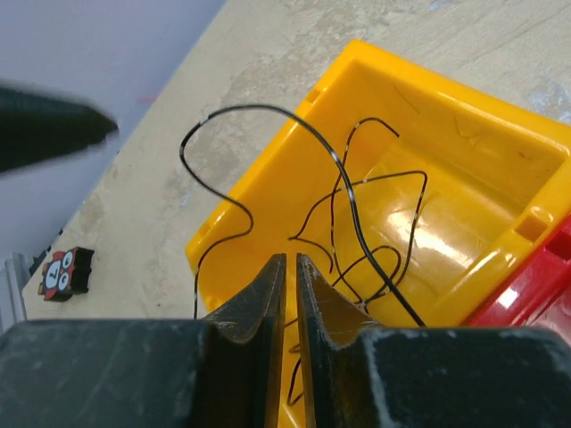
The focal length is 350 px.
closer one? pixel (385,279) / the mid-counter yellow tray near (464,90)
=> the mid-counter yellow tray near (464,90)
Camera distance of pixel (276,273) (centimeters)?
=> about 11.9cm
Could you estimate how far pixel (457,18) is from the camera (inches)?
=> about 9.2in
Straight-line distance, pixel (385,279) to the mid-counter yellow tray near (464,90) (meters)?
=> about 0.105m
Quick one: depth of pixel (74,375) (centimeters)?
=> about 3.0cm
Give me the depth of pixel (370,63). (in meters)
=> about 0.162m
